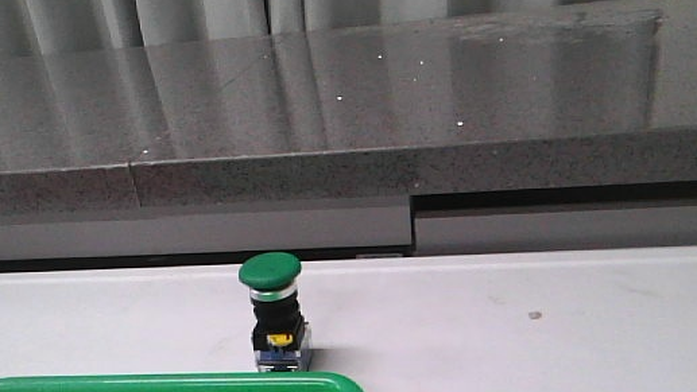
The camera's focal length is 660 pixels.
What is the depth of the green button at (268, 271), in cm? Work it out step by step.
Physical span ~ 3.7 cm
Endpoints: (239, 271), (299, 271)
Span in pixels = 299 - 239 = 60 px
Depth = focal length * physical span / span in pixels = 660 * 3.7 / 60 = 40.7 cm
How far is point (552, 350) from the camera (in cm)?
42.3
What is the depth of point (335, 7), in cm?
112.9
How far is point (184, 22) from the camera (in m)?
1.199
